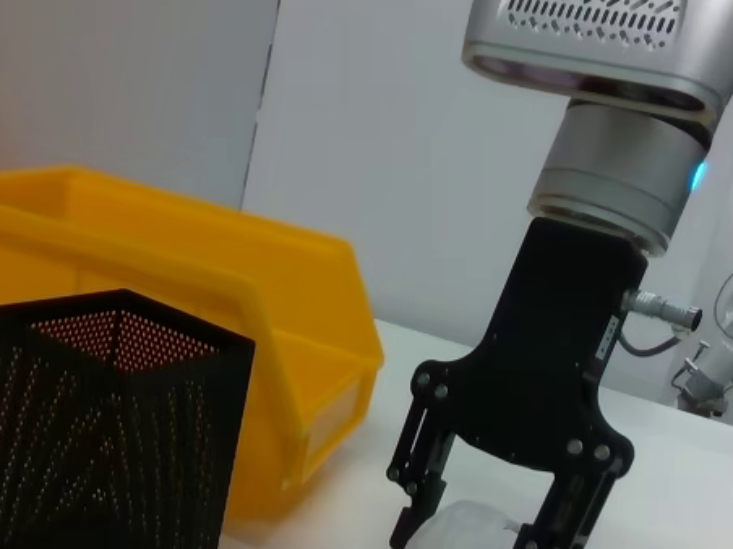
### Find the distance between the spot at (166, 165) and the camera. Report lengths in m.
~0.756 meters

### How far does the spot at (318, 538) lie from the point of view of this shot (m)?
~0.462 meters

### What distance separates the spot at (587, 546) from the camera (m)?
~0.521 meters

### How far is the spot at (289, 389) from where the picture was taken (m)?
~0.430 meters

